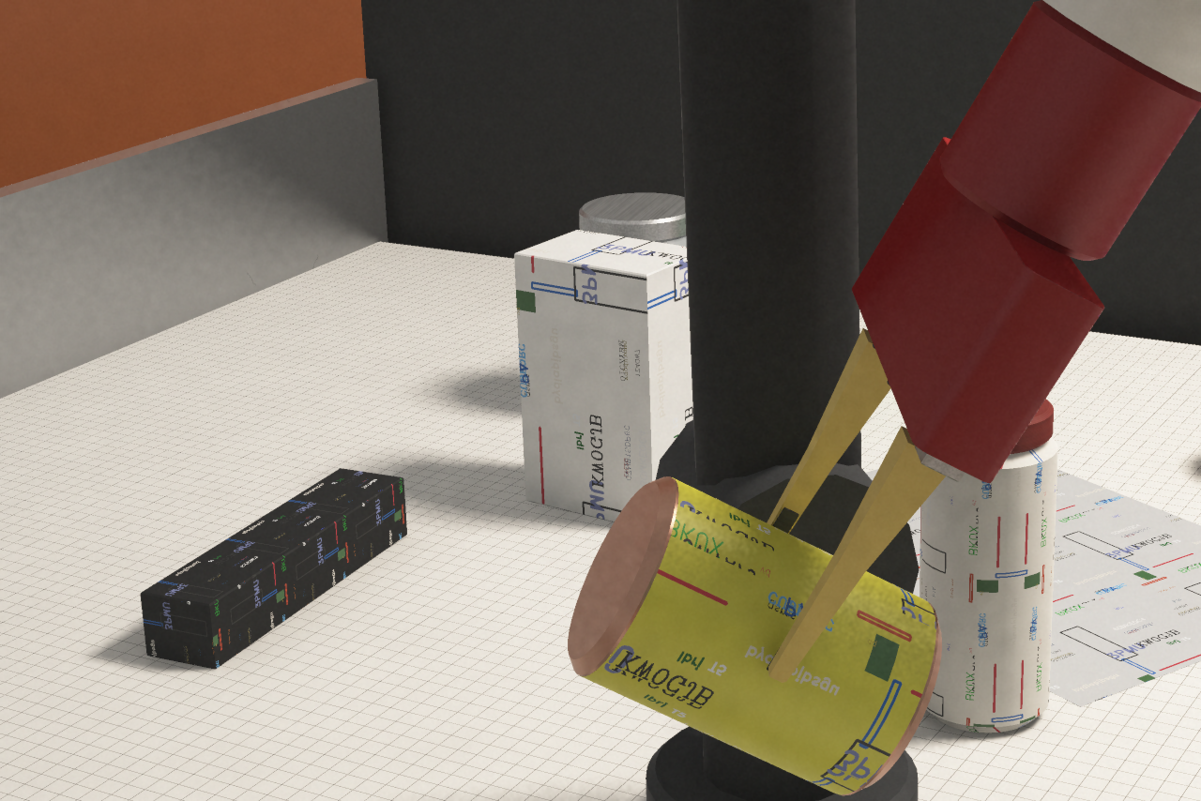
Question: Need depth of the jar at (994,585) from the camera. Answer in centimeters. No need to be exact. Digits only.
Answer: 100

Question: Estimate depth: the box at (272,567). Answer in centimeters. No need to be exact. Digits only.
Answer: 116

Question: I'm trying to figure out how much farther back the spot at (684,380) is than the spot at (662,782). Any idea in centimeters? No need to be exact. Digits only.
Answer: 34

